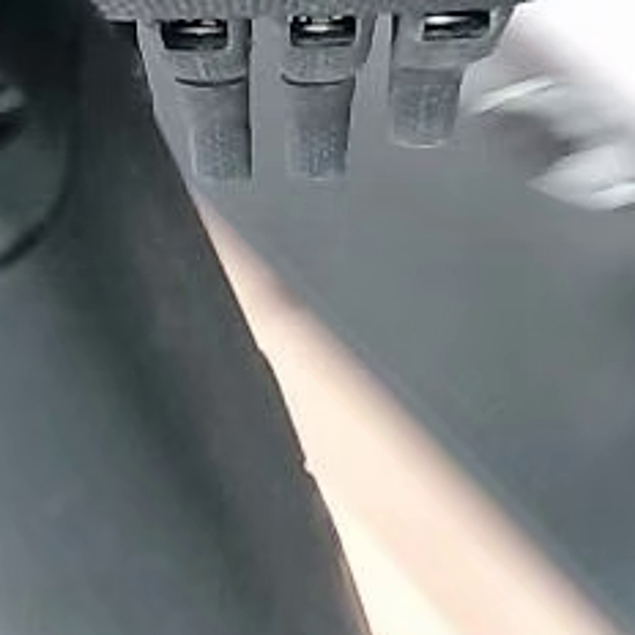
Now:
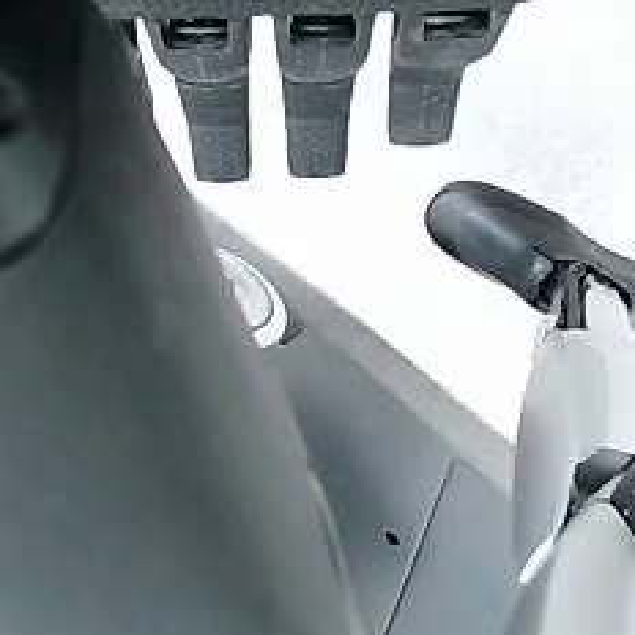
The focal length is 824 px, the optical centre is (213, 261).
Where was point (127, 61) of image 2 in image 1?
on the gripper
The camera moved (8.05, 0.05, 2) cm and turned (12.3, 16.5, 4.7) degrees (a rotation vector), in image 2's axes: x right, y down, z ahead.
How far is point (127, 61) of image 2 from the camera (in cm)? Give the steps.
Match in image 1: it moves with the camera, so can't triangulate
Depth by eye ≈ 7.9 cm
